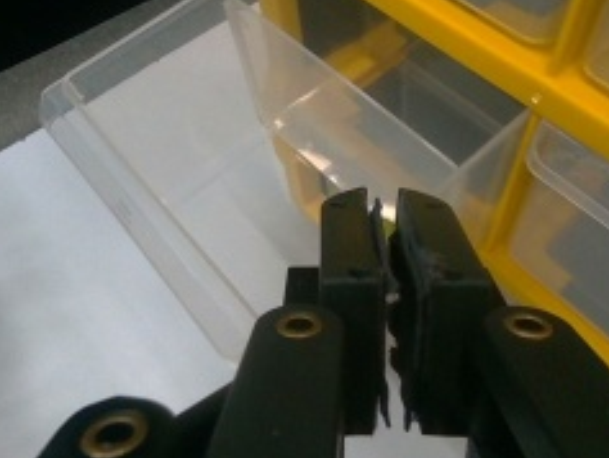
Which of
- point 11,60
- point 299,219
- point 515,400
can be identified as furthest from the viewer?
point 11,60

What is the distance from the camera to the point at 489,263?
21.9 cm

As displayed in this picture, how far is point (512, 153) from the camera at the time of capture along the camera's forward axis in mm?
165

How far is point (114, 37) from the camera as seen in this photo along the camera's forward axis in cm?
131.3

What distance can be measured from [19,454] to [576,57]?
13.46 inches

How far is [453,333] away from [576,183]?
9.1cm

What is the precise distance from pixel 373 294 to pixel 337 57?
0.692ft

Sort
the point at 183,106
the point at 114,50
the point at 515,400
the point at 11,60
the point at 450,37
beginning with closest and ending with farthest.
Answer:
the point at 515,400 → the point at 450,37 → the point at 114,50 → the point at 183,106 → the point at 11,60

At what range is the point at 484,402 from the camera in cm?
7.4

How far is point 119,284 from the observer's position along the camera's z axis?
0.371 meters

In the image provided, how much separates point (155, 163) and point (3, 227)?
8.85 inches

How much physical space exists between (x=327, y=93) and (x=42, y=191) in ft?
1.001

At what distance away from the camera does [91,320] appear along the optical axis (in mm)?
361

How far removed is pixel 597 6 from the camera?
0.122 meters

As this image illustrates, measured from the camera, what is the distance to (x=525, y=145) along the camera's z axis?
0.161 metres

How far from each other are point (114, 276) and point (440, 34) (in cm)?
28.4

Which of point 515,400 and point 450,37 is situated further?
point 450,37

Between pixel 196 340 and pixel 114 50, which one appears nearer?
pixel 114 50

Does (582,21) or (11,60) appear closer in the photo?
(582,21)

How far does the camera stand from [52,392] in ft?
1.117

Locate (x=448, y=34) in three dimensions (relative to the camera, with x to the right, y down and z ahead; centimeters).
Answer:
(4.2, -5.6, 15.9)

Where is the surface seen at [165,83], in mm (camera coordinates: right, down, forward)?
(-54, -57, 217)

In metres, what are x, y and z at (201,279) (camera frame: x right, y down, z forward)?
(-0.026, 0.013, 0.143)
